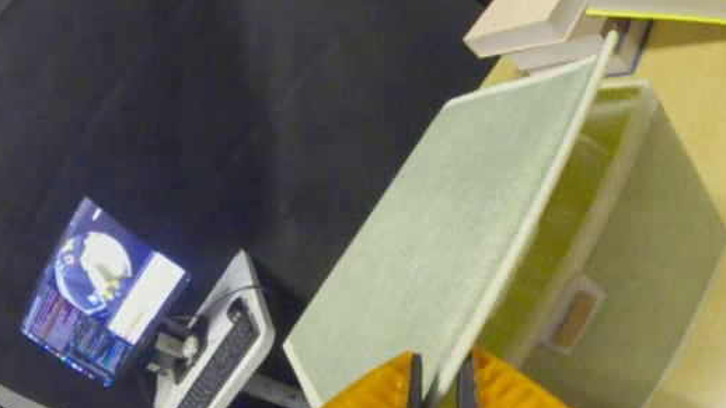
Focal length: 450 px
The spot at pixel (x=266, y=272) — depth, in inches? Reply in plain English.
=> In camera coordinates, the spot at pixel (x=266, y=272) has a depth of 45.9in.
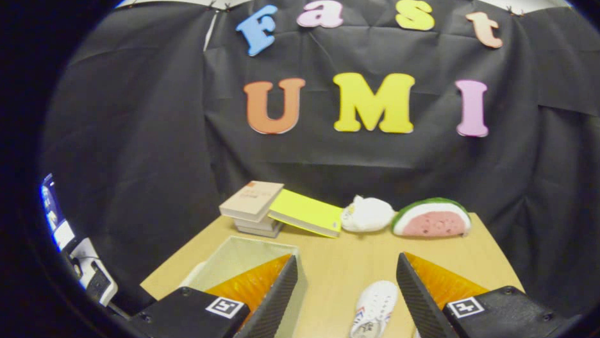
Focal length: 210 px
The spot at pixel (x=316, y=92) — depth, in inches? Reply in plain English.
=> In camera coordinates, the spot at pixel (x=316, y=92) has a depth of 34.4in.
